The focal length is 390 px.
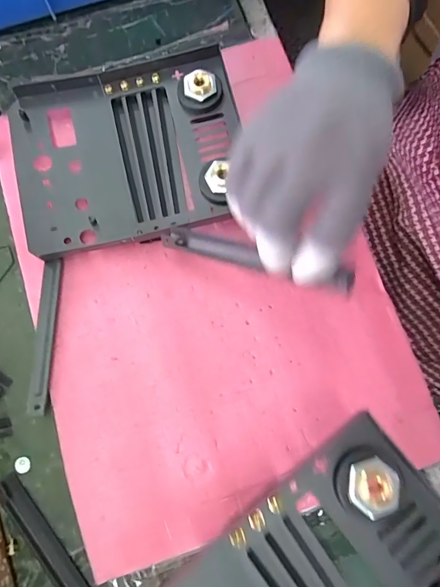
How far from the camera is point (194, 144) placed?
0.330 metres

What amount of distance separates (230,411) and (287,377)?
5.2cm

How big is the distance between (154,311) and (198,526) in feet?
0.529

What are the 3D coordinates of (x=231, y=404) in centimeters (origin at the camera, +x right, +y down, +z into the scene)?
(0.9, 8.6, 30.0)

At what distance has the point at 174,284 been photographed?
12.51 inches

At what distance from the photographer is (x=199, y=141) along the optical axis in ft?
1.079

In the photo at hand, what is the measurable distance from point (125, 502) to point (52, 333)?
139mm

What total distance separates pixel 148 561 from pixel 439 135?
0.355 m

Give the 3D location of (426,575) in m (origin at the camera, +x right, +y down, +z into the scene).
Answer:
(0.113, 0.155, 0.213)

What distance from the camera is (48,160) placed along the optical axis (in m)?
0.320

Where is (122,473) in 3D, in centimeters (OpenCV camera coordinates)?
(-7.2, 13.3, 28.6)

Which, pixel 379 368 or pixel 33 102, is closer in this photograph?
pixel 379 368

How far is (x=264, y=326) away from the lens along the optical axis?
31.2cm

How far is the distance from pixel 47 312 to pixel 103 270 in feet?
0.182

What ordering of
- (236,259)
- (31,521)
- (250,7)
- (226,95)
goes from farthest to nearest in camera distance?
(250,7)
(226,95)
(31,521)
(236,259)

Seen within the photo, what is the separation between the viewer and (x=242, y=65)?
0.360 meters

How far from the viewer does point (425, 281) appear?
35.9cm

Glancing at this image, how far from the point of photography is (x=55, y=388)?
0.299 meters

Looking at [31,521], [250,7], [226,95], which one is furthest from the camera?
[250,7]

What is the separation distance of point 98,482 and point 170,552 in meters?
0.071

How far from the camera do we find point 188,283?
318 mm

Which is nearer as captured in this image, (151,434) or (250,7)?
(151,434)

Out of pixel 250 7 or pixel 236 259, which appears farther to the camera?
pixel 250 7
